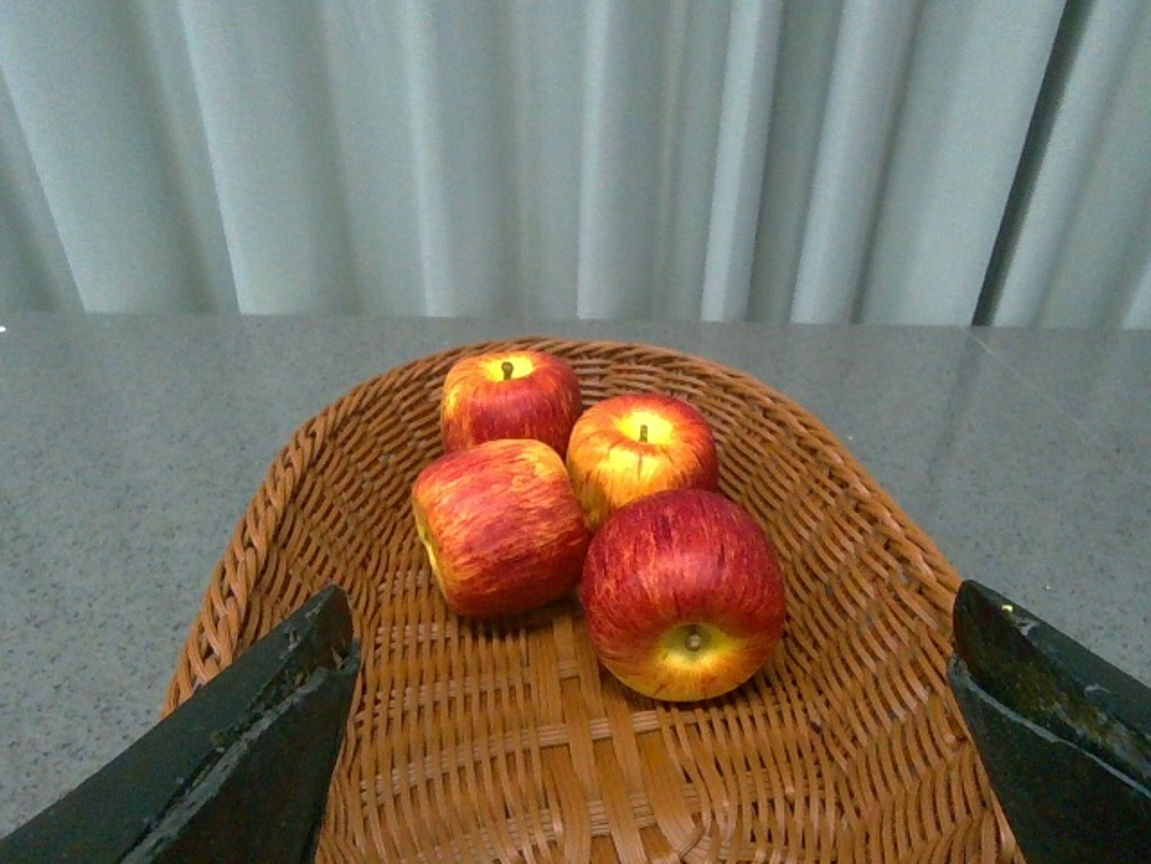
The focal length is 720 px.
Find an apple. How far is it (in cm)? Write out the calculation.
Pixel: (686, 589)
Edge pixels: (651, 497), (717, 695)
Span in pixels = √((717 − 651)² + (695 − 497)²) = 209 px
True span ≈ 7.0 cm
Depth = focal length × true span ÷ span in pixels = 720 × 7.0 ÷ 209 = 24.1 cm
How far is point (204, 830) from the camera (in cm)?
6.5
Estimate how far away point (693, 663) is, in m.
0.237
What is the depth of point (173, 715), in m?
0.072
